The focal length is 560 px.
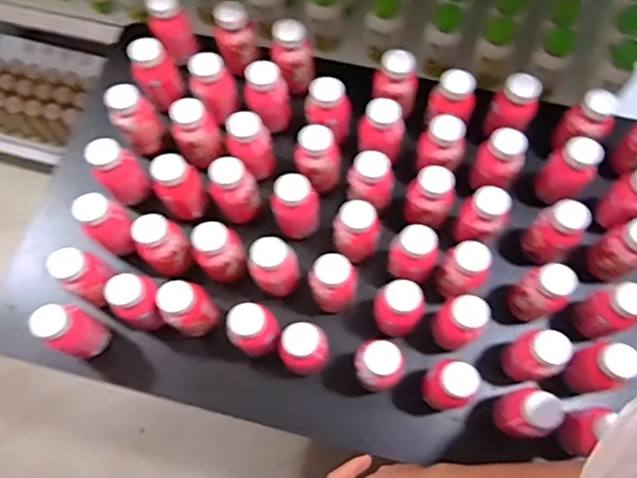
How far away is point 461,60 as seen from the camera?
884 millimetres

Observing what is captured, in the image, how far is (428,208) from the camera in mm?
757

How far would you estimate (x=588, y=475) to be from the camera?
1.564 ft

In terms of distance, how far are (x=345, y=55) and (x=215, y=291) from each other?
460 mm

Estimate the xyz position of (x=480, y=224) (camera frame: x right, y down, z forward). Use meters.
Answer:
(0.217, -0.019, 0.743)

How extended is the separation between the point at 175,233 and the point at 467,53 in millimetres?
530

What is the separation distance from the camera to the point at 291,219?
30.30 inches

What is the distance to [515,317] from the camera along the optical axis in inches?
31.21

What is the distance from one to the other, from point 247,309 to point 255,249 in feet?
0.248

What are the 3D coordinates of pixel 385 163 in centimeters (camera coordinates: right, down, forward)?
(9.1, -10.2, 74.8)

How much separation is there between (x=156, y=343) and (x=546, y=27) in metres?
0.761

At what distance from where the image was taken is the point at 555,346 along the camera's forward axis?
25.79 inches

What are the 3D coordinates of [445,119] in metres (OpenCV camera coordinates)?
(0.173, -0.163, 0.756)

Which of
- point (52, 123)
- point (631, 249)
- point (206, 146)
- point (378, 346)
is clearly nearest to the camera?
point (378, 346)

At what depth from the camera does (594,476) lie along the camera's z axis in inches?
18.53

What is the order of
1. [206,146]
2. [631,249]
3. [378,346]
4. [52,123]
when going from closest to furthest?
[378,346] → [631,249] → [206,146] → [52,123]

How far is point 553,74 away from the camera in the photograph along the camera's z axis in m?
0.883

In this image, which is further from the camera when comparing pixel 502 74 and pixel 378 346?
pixel 502 74

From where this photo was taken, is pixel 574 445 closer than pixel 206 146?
Yes

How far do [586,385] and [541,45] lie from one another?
51.7 centimetres

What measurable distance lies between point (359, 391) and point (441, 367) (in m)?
0.144

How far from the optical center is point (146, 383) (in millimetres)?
779
